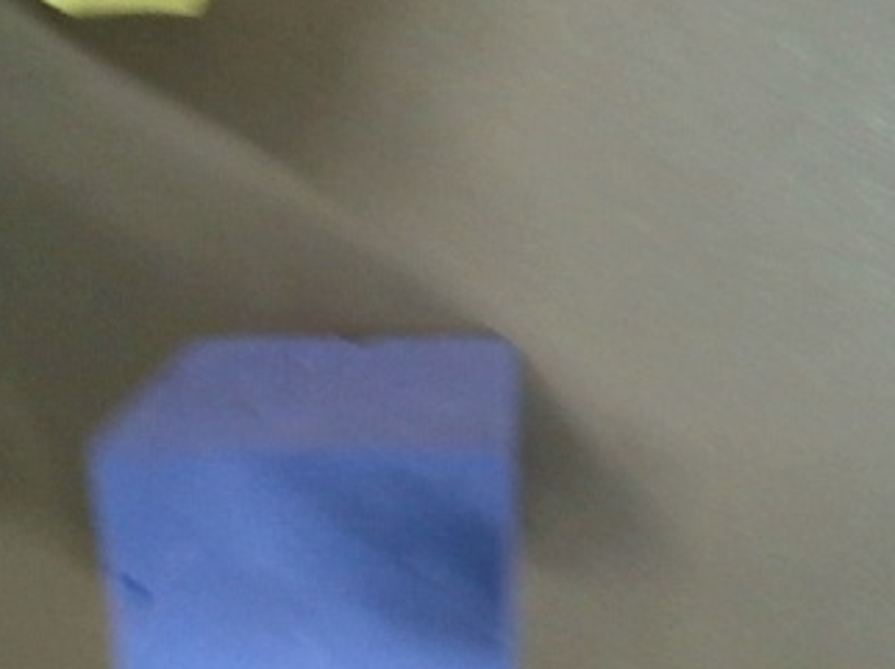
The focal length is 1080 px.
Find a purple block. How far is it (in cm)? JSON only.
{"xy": [307, 495], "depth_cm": 15.1}
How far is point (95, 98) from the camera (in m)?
0.196
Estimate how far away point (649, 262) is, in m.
0.203
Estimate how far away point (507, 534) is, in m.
0.153
